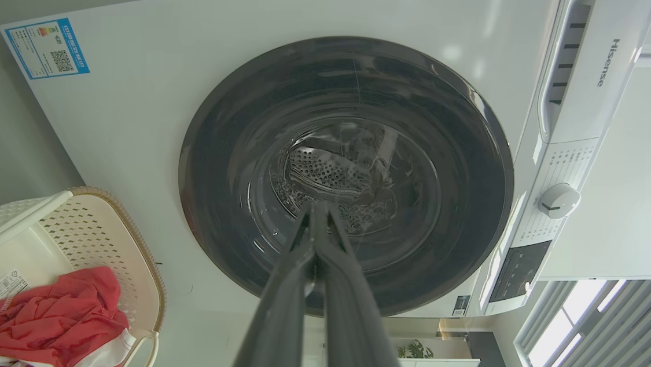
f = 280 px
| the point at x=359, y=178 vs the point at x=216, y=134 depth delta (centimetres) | 8.3 |
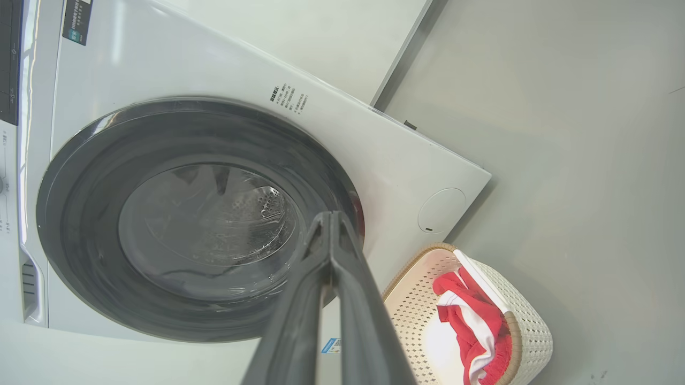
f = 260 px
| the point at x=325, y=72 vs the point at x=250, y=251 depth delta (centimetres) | 45.7 |
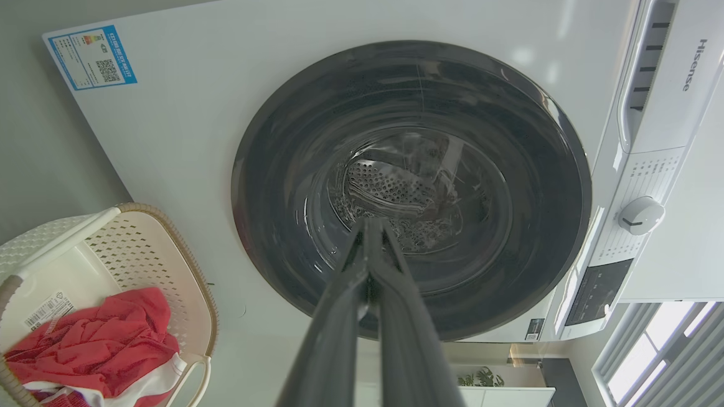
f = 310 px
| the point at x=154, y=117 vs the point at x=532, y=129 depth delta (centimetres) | 9.1 |
